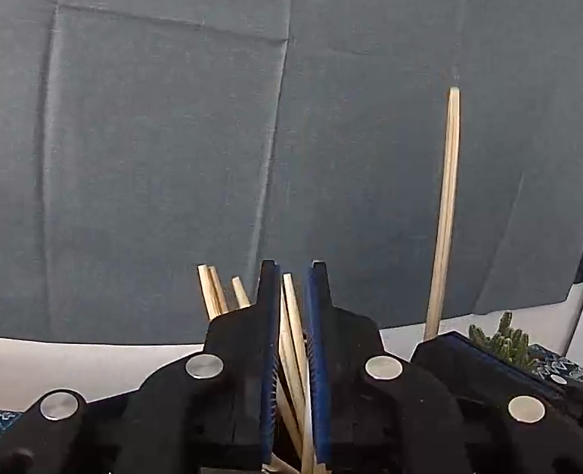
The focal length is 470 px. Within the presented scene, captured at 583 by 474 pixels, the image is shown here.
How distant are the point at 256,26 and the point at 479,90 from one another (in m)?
0.28

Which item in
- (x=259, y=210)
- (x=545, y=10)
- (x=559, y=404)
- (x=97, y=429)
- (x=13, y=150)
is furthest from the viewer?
(x=545, y=10)

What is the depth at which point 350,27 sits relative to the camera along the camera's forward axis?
1.358 ft

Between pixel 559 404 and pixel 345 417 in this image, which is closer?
pixel 345 417

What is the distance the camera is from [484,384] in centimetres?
12.6

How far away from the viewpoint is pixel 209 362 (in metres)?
0.09

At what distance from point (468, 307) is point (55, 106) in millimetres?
562

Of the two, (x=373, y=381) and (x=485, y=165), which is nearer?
(x=373, y=381)

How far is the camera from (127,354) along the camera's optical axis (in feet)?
1.44

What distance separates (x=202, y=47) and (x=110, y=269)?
0.21m

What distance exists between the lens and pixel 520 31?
1.642 feet

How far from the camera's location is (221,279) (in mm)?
450

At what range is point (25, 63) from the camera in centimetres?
31.4

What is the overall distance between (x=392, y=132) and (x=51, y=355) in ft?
1.36

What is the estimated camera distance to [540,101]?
55.2 cm

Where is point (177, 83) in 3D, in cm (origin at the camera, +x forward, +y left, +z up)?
(37.0, 9.7, 12.8)

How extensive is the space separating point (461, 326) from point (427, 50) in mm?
380

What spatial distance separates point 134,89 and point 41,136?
0.09 m

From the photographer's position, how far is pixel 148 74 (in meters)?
0.36

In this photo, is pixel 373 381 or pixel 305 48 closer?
pixel 373 381

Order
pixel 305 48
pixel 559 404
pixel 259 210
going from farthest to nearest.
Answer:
1. pixel 259 210
2. pixel 305 48
3. pixel 559 404

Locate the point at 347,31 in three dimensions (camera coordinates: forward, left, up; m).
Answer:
(0.414, -0.055, 0.195)

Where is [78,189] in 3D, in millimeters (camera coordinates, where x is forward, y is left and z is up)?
(368, 182, 36)
